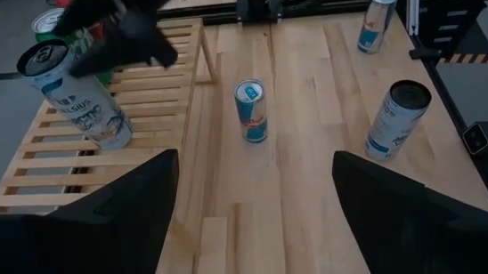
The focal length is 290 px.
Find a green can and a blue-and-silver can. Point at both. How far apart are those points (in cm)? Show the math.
Green can: at (84, 38), depth ≈ 41.4 cm
Blue-and-silver can: at (249, 90), depth ≈ 48.3 cm
Gap across the image ≈ 25.2 cm
Depth gap = 48.3 - 41.4 = 6.9 cm
Total distance = √(gap across the image² + depth gap²) = √(25.2² + 6.9²) = 26.1 cm
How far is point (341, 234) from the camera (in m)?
0.459
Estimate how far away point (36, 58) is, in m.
0.298
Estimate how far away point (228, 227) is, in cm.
48.7
